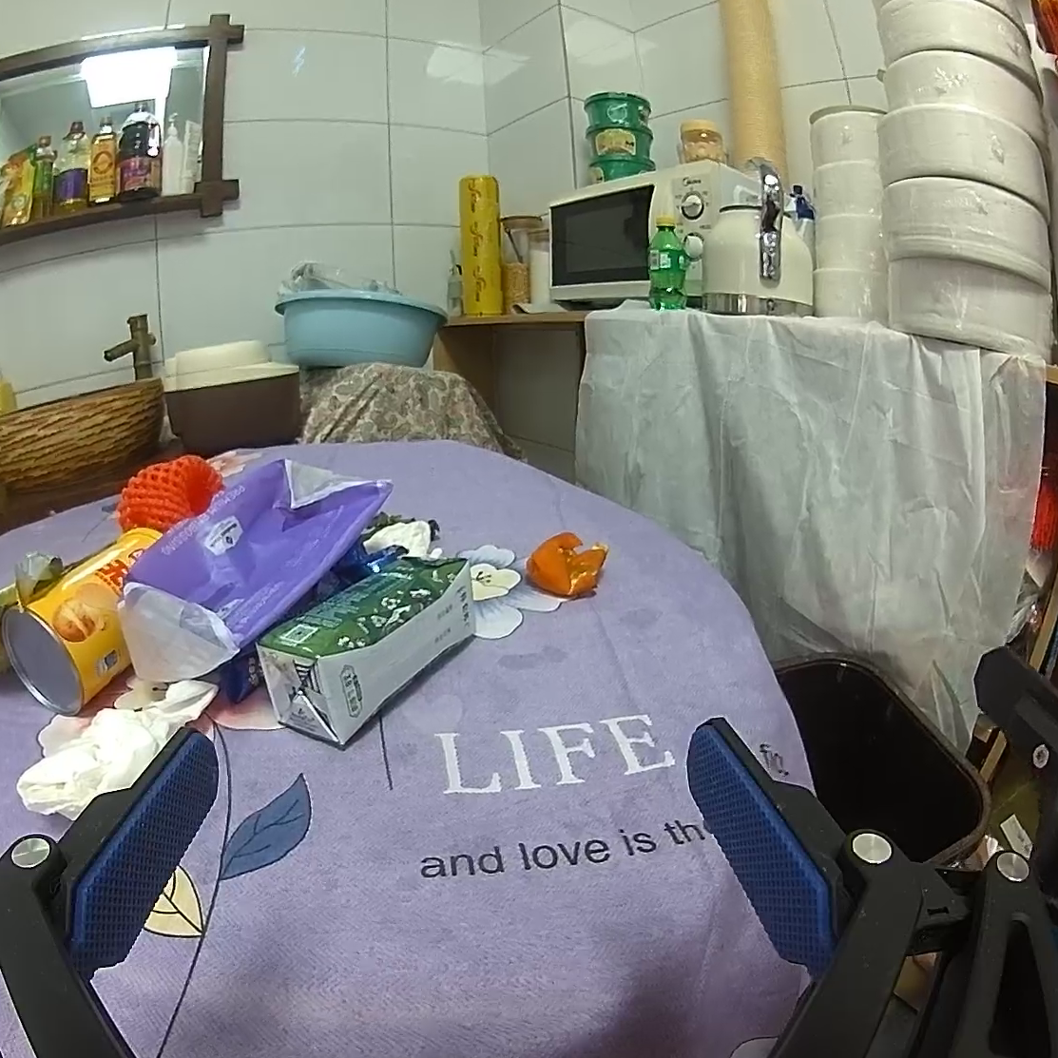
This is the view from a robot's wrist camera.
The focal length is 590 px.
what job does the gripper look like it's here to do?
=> clearing trash off the table
For my lab report, what is the width of the orange peel at pixel (567, 567) (centimeters)? Roughly is fine.
=> 5
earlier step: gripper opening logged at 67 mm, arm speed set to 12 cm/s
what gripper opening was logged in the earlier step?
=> the gripper opening was logged at 67 mm.
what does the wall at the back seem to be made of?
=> it looks like glossy white ceramic tiles.
Is the purple bag at pixel (262, 543) nearer the camera than the purple cloth at pixel (548, 923), or is it the reverse?
=> purple cloth
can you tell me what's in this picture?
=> a gripper is held over a round table with a purple cloth and a pile of empty packaging and crumpled tissue, with a microwave, a kettle and stacked white containers behind it.
